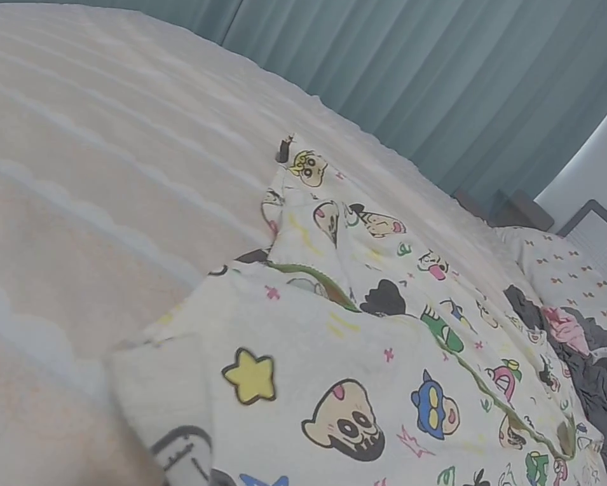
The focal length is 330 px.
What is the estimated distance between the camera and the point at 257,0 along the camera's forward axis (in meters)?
1.243

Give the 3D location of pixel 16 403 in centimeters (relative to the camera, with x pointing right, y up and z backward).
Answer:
(-8.3, -4.7, -6.5)

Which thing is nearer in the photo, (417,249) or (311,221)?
(311,221)

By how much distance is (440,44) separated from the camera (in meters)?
1.355

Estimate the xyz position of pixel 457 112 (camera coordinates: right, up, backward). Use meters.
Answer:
(0.726, 0.599, -1.508)

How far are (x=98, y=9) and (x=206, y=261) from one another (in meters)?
1.003

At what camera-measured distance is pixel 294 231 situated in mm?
219

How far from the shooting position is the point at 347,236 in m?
0.292

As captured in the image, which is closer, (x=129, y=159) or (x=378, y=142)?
(x=129, y=159)

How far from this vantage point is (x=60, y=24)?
1.440ft

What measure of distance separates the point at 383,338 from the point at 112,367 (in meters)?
0.138

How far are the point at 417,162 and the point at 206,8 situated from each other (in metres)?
1.156

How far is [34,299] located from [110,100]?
255 mm

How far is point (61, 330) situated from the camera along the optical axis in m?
0.093

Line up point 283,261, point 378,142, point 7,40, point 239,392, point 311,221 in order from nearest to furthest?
point 239,392, point 283,261, point 311,221, point 7,40, point 378,142

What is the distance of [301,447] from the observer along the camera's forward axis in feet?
0.365

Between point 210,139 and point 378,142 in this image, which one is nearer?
point 210,139

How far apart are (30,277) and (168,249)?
7.4 cm

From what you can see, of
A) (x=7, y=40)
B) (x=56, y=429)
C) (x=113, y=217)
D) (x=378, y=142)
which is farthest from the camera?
(x=378, y=142)

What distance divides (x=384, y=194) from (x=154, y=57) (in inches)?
17.29

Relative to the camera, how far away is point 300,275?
197 mm

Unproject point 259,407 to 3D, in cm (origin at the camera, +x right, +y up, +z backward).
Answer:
(-1.4, -6.0, -11.2)

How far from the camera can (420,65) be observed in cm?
140.1
